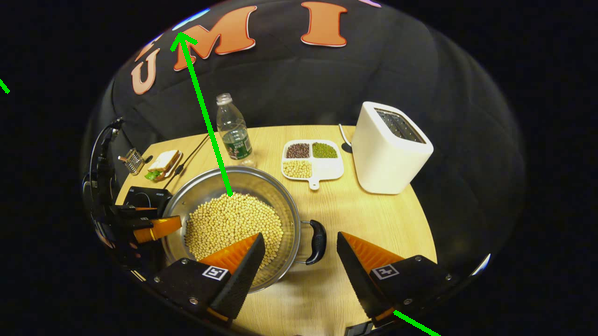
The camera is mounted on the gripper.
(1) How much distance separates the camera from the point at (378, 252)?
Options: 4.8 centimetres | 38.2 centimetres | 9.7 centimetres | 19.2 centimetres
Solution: 9.7 centimetres
